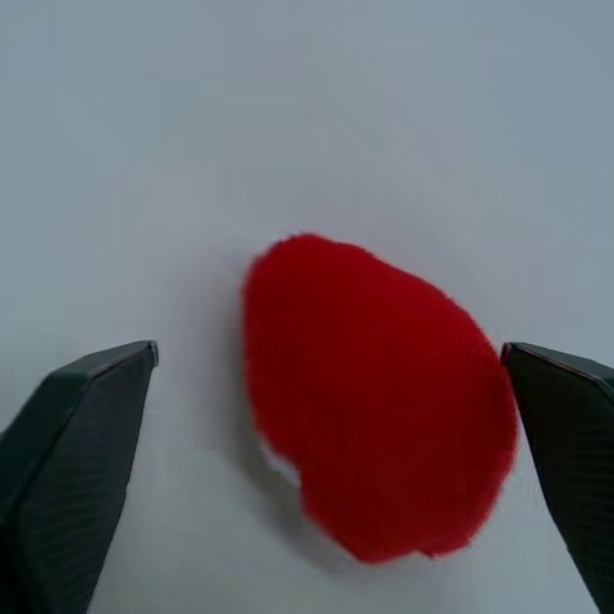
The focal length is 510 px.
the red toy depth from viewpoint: 9.3 cm
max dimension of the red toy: 7.6 cm
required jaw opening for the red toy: 5.1 cm
